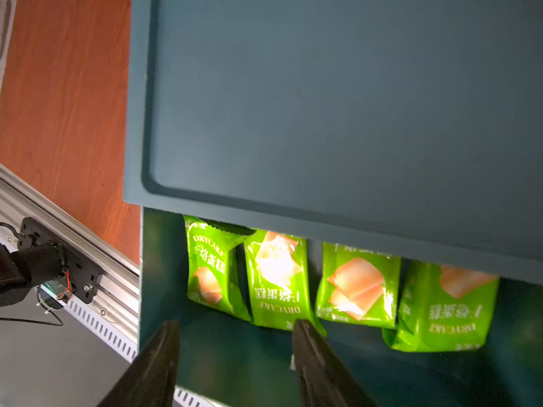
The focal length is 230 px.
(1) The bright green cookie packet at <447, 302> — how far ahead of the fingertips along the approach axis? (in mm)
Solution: 19 mm
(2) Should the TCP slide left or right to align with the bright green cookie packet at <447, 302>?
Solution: Right
